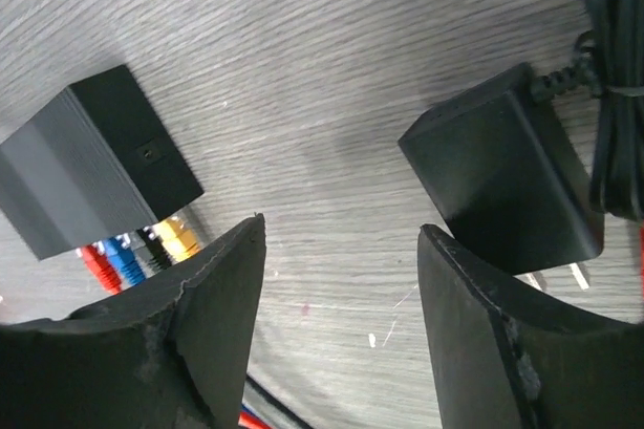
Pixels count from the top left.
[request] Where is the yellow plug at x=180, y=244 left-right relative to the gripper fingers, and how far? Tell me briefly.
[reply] Best guess: 0.075 m to the left.
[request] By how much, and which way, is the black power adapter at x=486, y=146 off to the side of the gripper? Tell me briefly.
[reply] Roughly 0.039 m to the right for the black power adapter at x=486, y=146.
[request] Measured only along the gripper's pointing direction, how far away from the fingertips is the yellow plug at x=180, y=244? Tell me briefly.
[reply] The yellow plug at x=180, y=244 is 0.029 m ahead.
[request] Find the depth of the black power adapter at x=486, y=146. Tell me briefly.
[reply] Roughly 0.117 m from the viewpoint.
